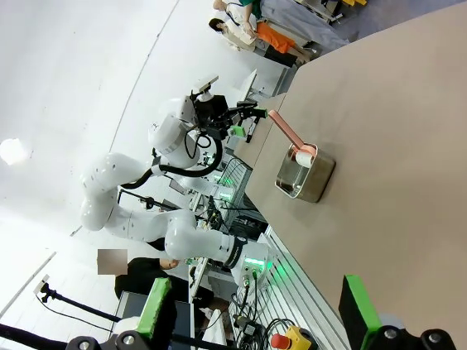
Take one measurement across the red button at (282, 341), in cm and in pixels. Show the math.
True size: about 4.9 cm
Edges: (270, 339), (290, 343)
Size in the image = sqrt((290 - 270)^2 + (343 - 339)^2) = 20 px
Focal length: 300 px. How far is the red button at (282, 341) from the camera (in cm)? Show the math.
Distance = focal length * true size / size in the image = 300 * 4.9 / 20 = 73.5 cm
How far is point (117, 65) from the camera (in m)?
3.445
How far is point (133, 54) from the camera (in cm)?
346.9
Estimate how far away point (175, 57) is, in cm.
365.6
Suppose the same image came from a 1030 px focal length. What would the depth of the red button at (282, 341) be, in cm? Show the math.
Distance = focal length * true size / size in the image = 1030 * 4.9 / 20 = 252.3 cm
